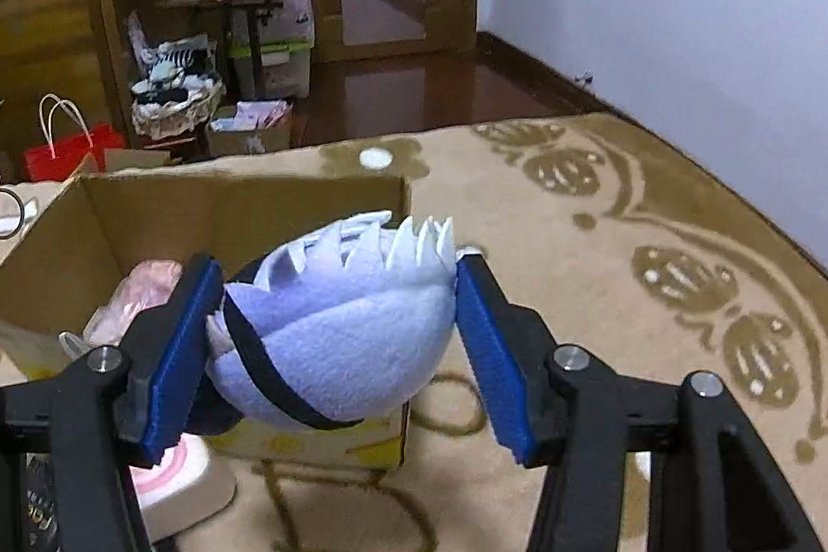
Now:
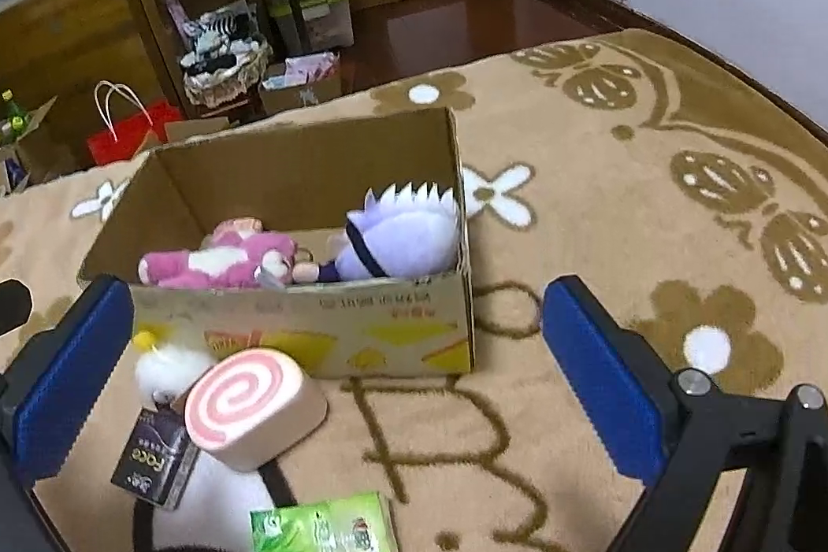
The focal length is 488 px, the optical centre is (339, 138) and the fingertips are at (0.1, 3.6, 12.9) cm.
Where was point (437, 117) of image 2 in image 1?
[390, 186]
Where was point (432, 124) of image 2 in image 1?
[382, 192]
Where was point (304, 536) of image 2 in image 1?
out of view
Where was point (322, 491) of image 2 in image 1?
out of view
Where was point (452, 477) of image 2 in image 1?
out of view
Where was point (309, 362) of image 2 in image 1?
[218, 438]
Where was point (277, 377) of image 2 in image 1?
[181, 452]
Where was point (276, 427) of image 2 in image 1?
[177, 505]
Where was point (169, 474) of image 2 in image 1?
[55, 535]
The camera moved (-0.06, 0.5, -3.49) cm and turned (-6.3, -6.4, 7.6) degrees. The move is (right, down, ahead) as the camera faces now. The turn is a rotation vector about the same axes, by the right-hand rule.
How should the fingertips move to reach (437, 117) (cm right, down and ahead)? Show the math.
In image 1: (390, 186)
Lens distortion: too large to triangulate
Depth by eye ≈ 33.2 cm
Right of the camera ≈ 6.8 cm
Down from the camera ≈ -1.5 cm
Offset = (right, down, depth) - fingertips = (6.8, -1.5, 33.2) - (0.1, 3.6, 12.9) = (6.7, -5.1, 20.3) cm
Would closing now pinch that exact spot? no
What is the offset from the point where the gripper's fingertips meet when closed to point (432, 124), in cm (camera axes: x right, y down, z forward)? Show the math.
In image 1: (382, 192)
Lens distortion: too large to triangulate
Depth by eye ≈ 33.6 cm
Right of the camera = (x - centre x) * depth / focal length = (432 - 339) * 33.6 / 488 = 6.4 cm
Down from the camera = (y - centre y) * depth / focal length = (124 - 138) * 33.6 / 488 = -1.0 cm
Offset = (right, down, depth) - fingertips = (6.4, -1.0, 33.6) - (0.1, 3.6, 12.9) = (6.3, -4.6, 20.7) cm
Would closing now pinch that exact spot? no
